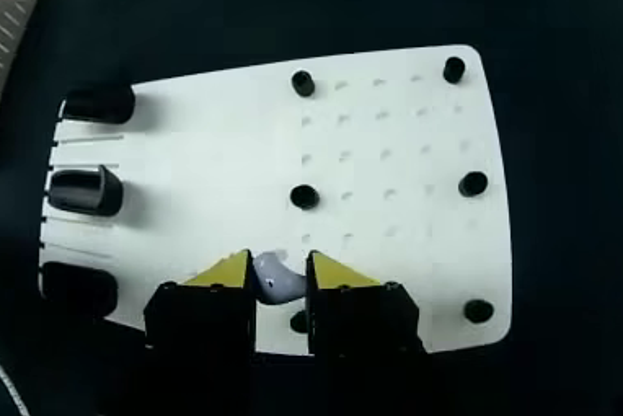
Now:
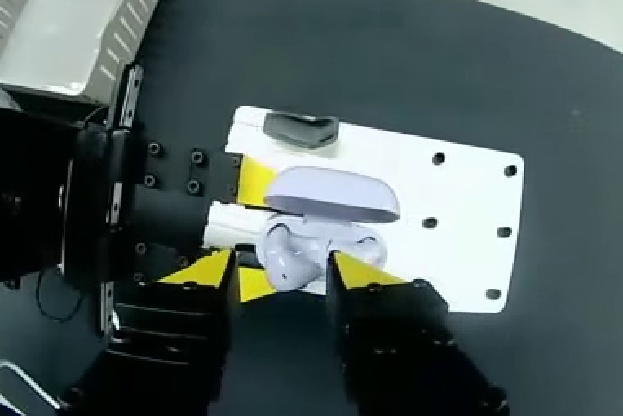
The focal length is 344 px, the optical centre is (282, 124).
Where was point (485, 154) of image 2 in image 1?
[394, 56]
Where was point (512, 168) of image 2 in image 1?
[458, 63]
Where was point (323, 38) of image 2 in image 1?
out of view
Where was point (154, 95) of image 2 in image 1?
[14, 116]
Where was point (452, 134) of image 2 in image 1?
[335, 46]
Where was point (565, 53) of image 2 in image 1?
out of view
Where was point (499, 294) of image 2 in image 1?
[490, 303]
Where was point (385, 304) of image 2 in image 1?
on the gripper
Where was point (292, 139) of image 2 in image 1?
[92, 113]
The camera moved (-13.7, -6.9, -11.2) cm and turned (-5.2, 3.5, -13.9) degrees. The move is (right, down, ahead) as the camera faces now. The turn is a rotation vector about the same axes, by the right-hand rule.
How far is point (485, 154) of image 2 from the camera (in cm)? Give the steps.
In image 1: (394, 56)
Lens distortion: too large to triangulate
Estimated depth ~ 29.5 cm
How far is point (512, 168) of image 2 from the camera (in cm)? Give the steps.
In image 1: (458, 63)
Lens distortion: too large to triangulate
Estimated depth ~ 28.2 cm
